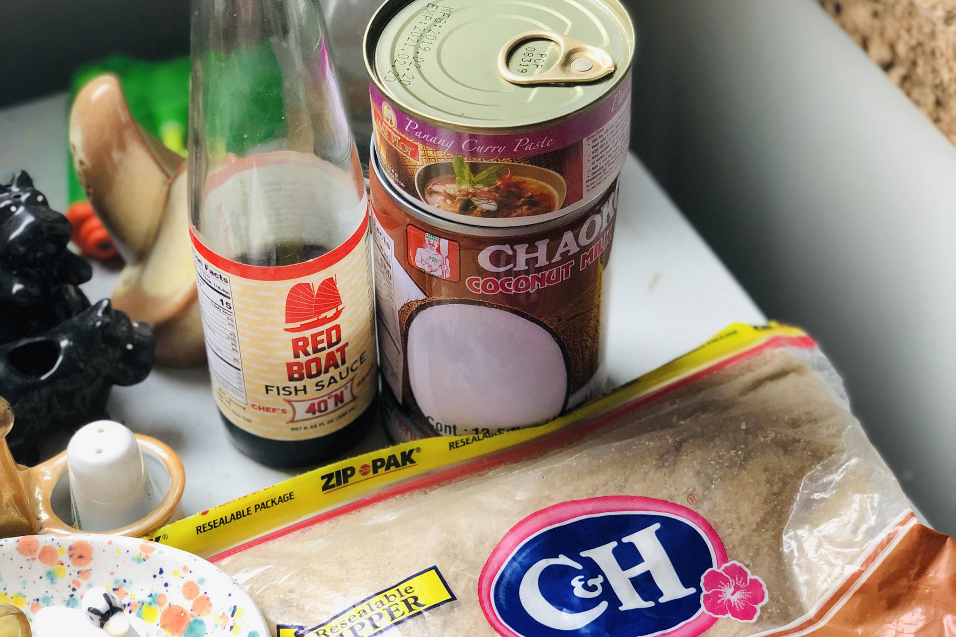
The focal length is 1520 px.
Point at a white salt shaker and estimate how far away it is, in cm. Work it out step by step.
Pixel: (108, 478)
Edge pixels: (96, 421), (118, 527)
Size in the image = √((118 − 96)² + (527 − 421)²) = 108 px
True size ≈ 3.5 cm
Depth = focal length × true size ÷ size in the image = 1520 × 3.5 ÷ 108 = 49.3 cm
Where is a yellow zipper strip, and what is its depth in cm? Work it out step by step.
Pixel: (423, 456)
Edge pixels: (160, 542), (800, 332)
Size in the image = √((800 − 160)² + (542 − 332)²) = 674 px
True size ≈ 22.8 cm
Depth = focal length × true size ÷ size in the image = 1520 × 22.8 ÷ 674 = 51.4 cm
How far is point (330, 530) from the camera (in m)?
0.497
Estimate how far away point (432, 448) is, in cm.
51.8
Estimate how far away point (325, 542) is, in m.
0.492
